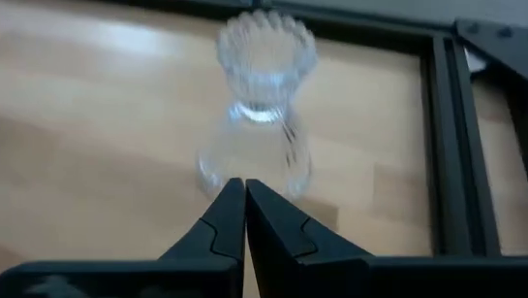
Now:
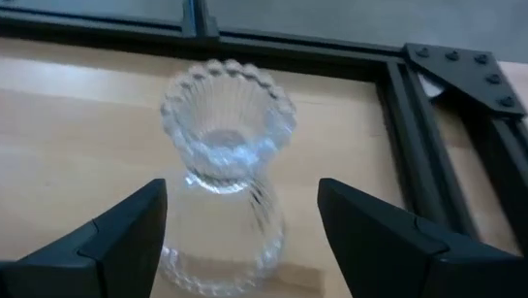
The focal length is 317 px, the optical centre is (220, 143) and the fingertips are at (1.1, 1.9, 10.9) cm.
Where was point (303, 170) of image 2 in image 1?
[337, 130]
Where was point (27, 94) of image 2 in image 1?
[105, 49]
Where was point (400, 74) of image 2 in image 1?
[444, 48]
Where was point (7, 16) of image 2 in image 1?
out of view
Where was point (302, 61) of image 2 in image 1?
[349, 32]
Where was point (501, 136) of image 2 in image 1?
out of view
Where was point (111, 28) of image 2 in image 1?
out of view
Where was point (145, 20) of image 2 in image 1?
out of view
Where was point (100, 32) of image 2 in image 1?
out of view
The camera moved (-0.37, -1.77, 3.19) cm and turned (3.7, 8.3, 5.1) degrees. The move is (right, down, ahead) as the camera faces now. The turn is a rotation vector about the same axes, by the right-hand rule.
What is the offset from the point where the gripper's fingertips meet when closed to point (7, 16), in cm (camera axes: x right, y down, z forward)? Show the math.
Same point in image 1: out of view, so can't triangulate
Depth ≈ 23.7 cm
Right of the camera ≈ -16.2 cm
Down from the camera ≈ -9.6 cm
Offset = (right, down, depth) − fingertips = (-16.2, -9.6, 23.7) − (1.1, 1.9, 10.9) = (-17.3, -11.5, 12.8) cm
Would closing now pinch that exact spot? no
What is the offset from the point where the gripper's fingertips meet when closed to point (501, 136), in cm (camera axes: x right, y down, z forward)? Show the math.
Same point in image 1: out of view, so can't triangulate
Depth ≈ 18.4 cm
Right of the camera ≈ 16.6 cm
Down from the camera ≈ -0.4 cm
Offset = (right, down, depth) − fingertips = (16.6, -0.4, 18.4) − (1.1, 1.9, 10.9) = (15.5, -2.3, 7.5) cm
Would closing now pinch that exact spot? no
